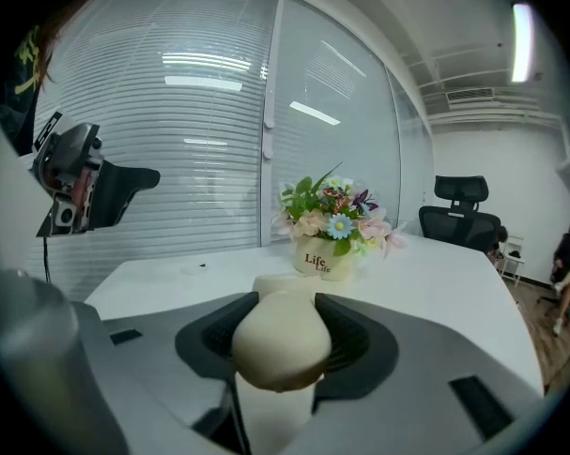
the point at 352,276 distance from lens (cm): 26
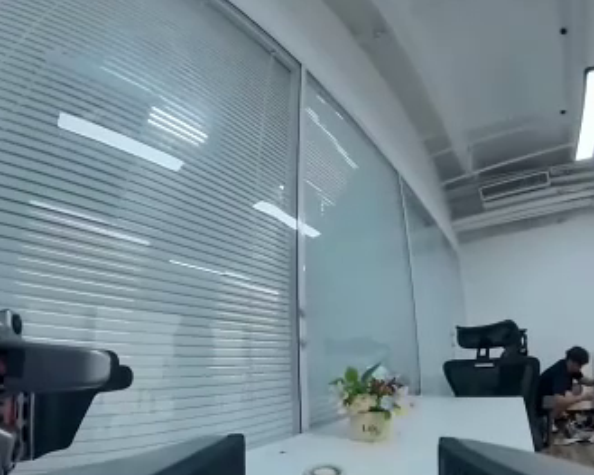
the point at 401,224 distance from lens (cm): 183
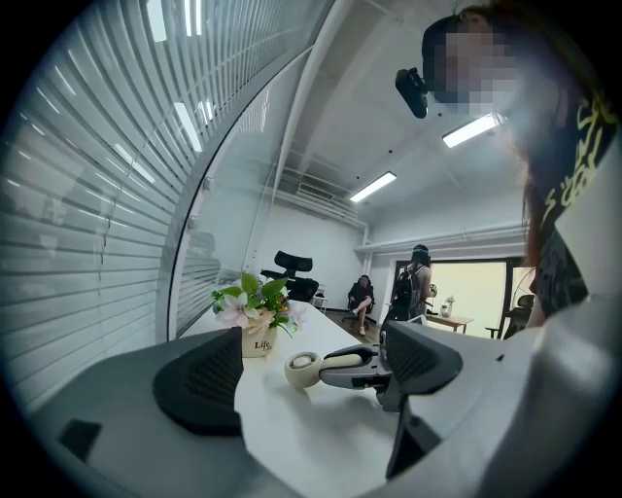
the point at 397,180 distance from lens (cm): 280
